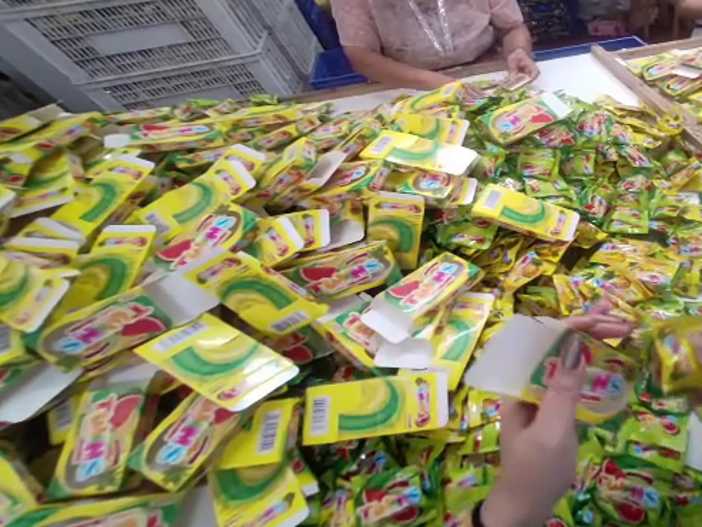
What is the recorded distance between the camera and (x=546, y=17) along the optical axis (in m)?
2.350

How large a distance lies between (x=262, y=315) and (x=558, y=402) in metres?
0.323

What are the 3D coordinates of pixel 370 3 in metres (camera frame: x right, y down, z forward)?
(0.010, -0.770, 0.976)

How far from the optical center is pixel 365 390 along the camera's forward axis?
0.469 m

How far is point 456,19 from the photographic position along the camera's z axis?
3.153 feet

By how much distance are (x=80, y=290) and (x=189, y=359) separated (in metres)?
0.160

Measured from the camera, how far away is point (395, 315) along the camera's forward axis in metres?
0.492

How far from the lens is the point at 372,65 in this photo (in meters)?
1.001

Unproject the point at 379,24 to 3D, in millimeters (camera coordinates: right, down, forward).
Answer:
(31, -712, 991)

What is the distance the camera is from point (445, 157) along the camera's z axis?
1.749ft

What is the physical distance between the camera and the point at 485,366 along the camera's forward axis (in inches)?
10.60

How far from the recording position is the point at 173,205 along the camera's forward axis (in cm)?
58.6

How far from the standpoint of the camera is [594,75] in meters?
0.850

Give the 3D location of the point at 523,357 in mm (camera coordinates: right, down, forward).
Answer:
(93, 74, 261)
